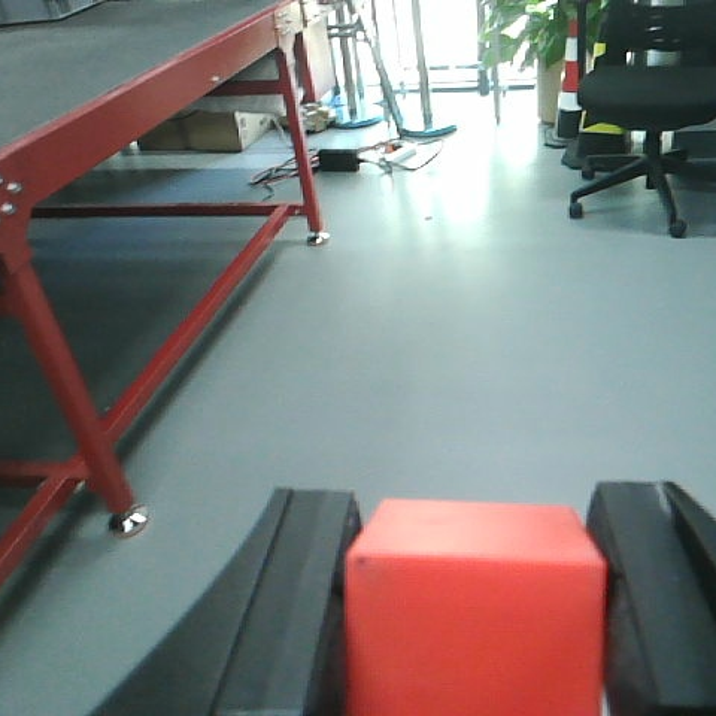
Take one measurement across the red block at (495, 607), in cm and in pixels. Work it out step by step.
True size ≈ 3.2 cm
Edges: (346, 607), (603, 607)
Size in the image = 603 - 346 = 257 px
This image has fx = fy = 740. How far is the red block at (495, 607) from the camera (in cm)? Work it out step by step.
Distance from the camera = focal length · true size / size in the image = 740 · 3.2 / 257 = 9.2 cm
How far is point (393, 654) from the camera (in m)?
0.092
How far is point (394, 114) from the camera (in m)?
3.393
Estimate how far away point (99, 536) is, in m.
1.493
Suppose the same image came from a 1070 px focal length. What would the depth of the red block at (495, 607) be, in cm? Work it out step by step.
Distance from the camera = focal length · true size / size in the image = 1070 · 3.2 / 257 = 13.3 cm
